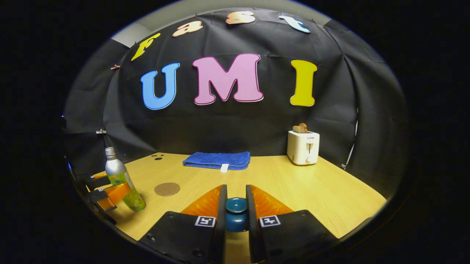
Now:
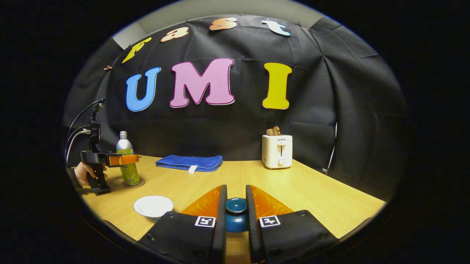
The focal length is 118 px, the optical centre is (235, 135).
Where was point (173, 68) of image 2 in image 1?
[194, 63]
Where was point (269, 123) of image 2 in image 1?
[295, 119]
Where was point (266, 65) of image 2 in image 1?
[292, 62]
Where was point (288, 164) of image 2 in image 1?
[314, 160]
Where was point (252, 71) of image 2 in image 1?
[279, 68]
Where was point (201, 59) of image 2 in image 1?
[224, 54]
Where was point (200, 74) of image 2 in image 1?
[226, 69]
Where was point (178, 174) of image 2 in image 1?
[211, 174]
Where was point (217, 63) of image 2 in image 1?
[243, 59]
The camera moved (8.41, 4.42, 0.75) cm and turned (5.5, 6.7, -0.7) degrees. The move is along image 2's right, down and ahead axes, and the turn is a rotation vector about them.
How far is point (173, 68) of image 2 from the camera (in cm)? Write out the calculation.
Same point in image 1: (194, 63)
Lens distortion: too large to triangulate
Estimated depth ≈ 54.0 cm
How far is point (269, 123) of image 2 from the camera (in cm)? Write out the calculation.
Same point in image 1: (295, 119)
Lens distortion: too large to triangulate
Estimated depth ≈ 66.8 cm
